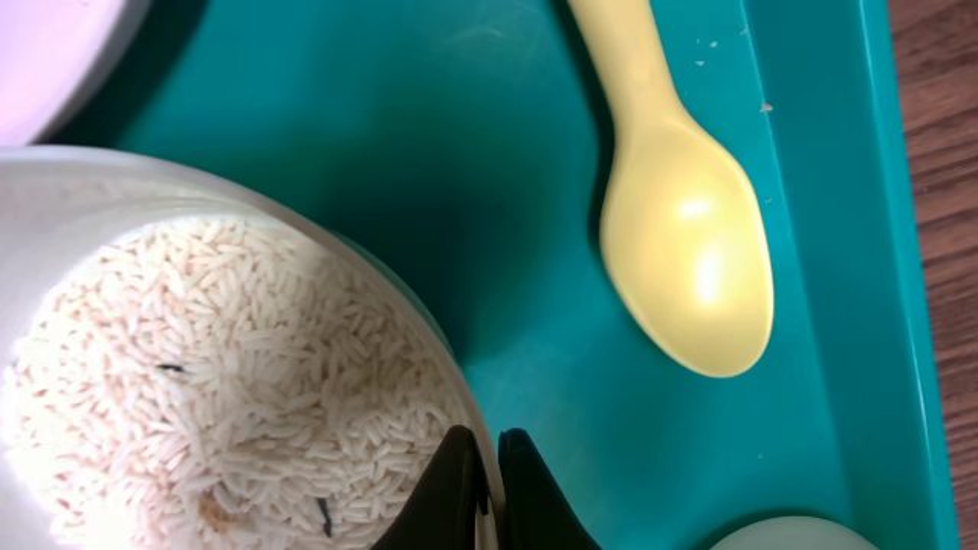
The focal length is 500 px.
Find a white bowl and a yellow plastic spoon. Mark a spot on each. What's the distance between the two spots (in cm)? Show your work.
White bowl: pixel (77, 193), depth ≈ 9.1 cm
Yellow plastic spoon: pixel (683, 243), depth ≈ 9.9 cm
Offset in the image plane ≈ 11.5 cm
Depth offset = 9.9 − 9.1 = 0.8 cm
Distance = √(offset in the image plane² + depth offset²) = √(11.5² + 0.8²) = 11.5 cm
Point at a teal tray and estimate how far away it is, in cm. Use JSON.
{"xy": [457, 153], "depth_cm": 10.3}
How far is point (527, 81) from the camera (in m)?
0.099
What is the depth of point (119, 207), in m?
0.094
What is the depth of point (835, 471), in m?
0.128
